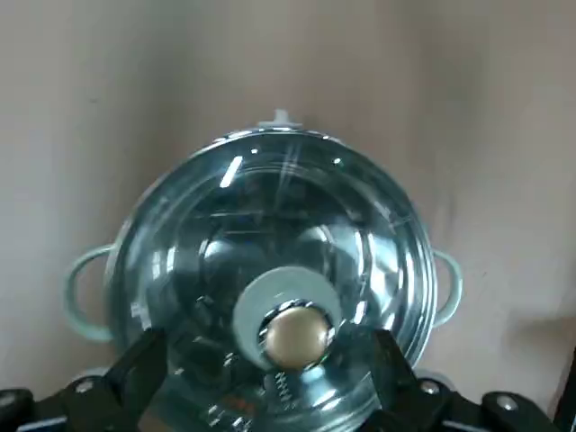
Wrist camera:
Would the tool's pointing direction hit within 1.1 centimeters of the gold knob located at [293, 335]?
no

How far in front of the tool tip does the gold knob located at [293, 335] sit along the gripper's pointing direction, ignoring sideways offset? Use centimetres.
3.8

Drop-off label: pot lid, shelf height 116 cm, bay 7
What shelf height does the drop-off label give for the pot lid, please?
116 cm

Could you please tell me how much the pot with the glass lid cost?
I can't tell from the photo

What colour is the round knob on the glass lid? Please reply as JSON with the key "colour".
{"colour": "gold"}

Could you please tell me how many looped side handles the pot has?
Two side handles

